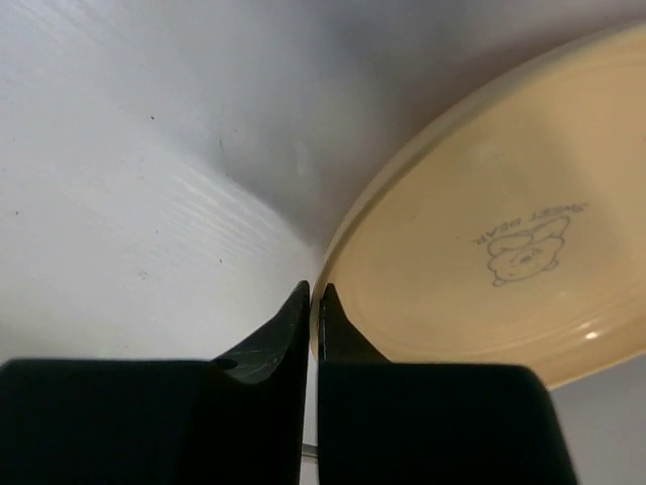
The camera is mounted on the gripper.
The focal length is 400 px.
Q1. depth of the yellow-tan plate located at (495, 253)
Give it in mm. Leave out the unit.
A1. 162

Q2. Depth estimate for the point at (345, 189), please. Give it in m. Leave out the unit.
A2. 0.138

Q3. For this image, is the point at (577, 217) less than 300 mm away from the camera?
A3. yes

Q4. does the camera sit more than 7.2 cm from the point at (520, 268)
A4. yes

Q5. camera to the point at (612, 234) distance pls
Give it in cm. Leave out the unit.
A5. 16.4

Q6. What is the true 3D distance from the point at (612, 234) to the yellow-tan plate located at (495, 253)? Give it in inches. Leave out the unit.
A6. 2.0

